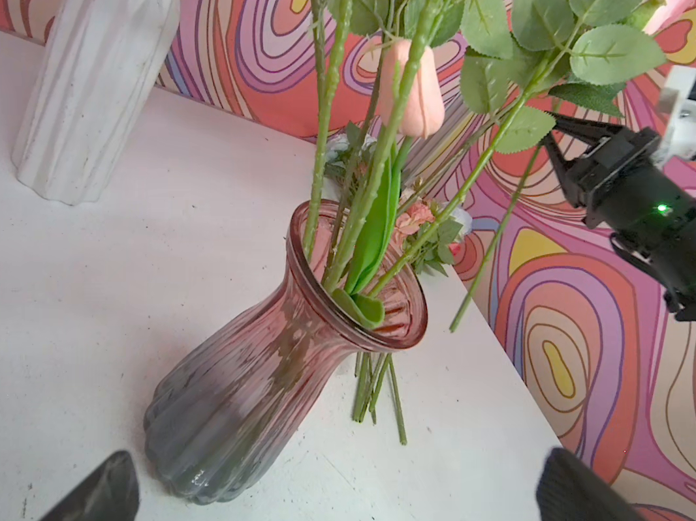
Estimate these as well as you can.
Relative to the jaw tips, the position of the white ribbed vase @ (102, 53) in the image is higher.
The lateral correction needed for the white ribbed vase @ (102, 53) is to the left.
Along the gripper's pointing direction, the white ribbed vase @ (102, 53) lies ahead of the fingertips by 11.5 inches.
